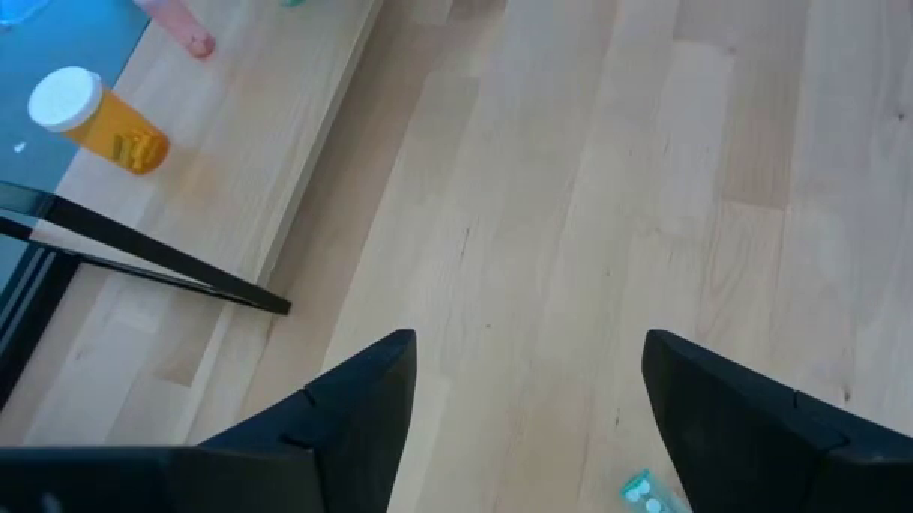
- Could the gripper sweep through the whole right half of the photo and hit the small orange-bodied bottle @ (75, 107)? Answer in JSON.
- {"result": "no"}
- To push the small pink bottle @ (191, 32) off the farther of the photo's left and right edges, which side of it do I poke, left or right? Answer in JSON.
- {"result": "left"}
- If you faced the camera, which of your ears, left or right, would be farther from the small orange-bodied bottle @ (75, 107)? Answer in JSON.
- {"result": "left"}
